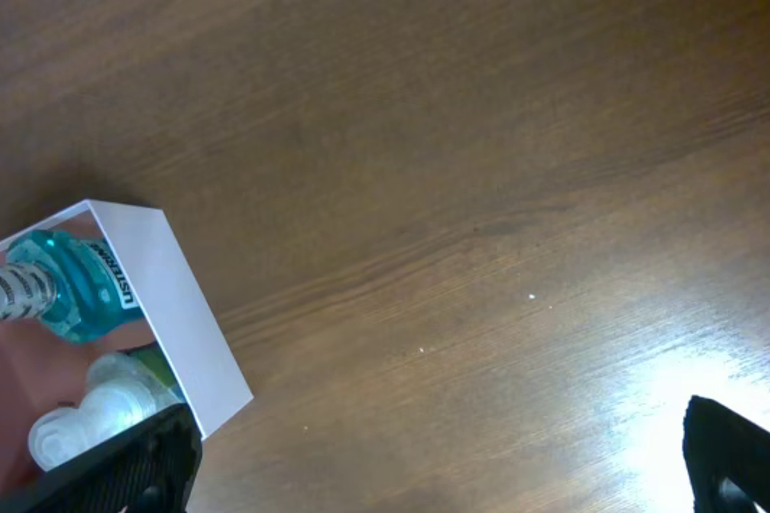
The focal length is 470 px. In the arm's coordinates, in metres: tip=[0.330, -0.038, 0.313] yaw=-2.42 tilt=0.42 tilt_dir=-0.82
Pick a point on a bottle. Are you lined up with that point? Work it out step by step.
Bottle: pixel (59, 283)
Where the gripper would land: (429, 295)
Offset right in the image ≈ -0.226 m
Offset up in the image ≈ 0.017 m
Image right, in the arm's axes = (cos(yaw), sin(yaw)) = (cos(-2.42), sin(-2.42)) = (-0.751, -0.661)
Image up, in the arm's axes = (-sin(yaw), cos(yaw)) = (0.661, -0.751)
Move = offset right × image right + offset up × image up = -0.226 × (-0.751, -0.661) + 0.017 × (0.661, -0.751) = (0.181, 0.137) m
New position = tip + move = (0.330, -0.038) + (0.181, 0.137) = (0.511, 0.099) m
Length of the move = √(0.181² + 0.137²) = 0.227 m
Lined up (within 0.02 m)? 0.227 ≥ 0.02, so no
